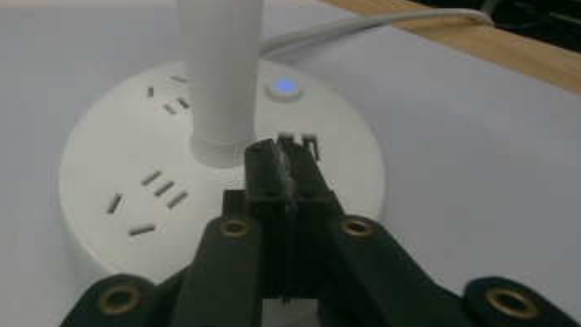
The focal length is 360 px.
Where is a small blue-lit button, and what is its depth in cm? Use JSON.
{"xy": [284, 88], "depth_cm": 14.8}
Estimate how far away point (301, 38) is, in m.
0.223
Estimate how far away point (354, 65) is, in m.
0.217
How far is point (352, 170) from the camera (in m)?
0.123
